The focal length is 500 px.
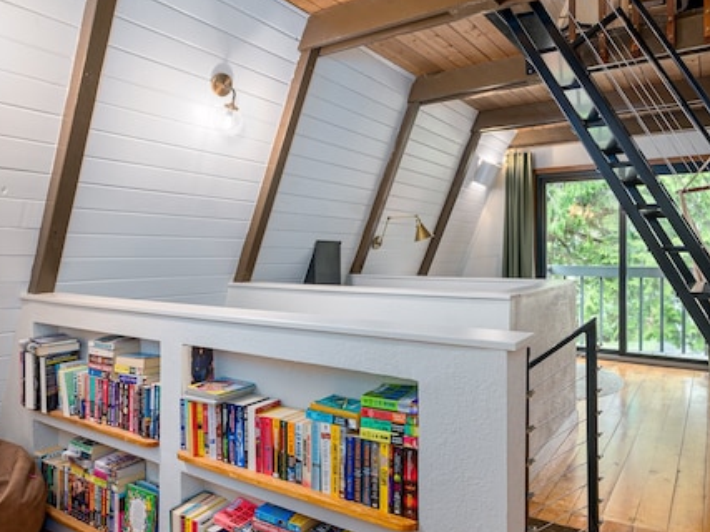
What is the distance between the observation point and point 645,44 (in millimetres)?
2521

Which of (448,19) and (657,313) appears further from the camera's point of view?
(657,313)

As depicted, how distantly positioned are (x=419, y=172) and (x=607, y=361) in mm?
2941

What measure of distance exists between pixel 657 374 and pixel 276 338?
4.31 m

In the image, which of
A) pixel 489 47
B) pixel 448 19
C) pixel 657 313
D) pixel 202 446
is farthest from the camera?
pixel 657 313

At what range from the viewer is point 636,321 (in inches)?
199

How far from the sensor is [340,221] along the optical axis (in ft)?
12.7

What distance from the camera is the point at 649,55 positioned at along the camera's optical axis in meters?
2.39

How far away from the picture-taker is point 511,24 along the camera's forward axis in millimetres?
2484

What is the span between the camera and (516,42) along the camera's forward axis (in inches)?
99.4

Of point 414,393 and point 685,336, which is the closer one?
point 414,393

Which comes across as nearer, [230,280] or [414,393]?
[414,393]

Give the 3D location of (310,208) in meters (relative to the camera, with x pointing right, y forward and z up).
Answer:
(-0.30, 3.54, 0.41)

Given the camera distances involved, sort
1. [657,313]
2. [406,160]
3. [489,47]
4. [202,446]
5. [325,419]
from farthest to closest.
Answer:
[657,313] → [406,160] → [489,47] → [202,446] → [325,419]

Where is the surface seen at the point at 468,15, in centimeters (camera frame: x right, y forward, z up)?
(53, 224, 116)

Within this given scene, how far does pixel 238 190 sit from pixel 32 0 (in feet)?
4.38

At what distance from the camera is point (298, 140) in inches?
123

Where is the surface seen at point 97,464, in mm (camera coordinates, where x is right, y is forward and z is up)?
(-1067, 2215, -832)

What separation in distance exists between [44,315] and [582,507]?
2.65 meters

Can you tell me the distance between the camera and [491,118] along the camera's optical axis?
14.6ft

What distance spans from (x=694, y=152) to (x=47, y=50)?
491 centimetres

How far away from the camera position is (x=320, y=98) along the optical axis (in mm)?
3063

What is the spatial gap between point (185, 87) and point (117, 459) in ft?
5.60
